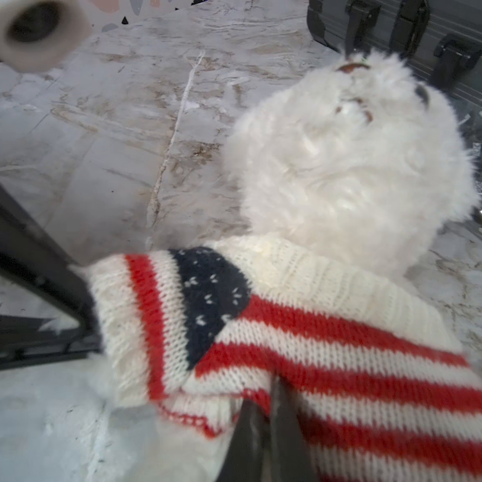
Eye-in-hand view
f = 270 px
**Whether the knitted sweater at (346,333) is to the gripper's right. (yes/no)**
Yes.

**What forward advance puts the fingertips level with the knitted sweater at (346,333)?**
The knitted sweater at (346,333): 0.9 cm.

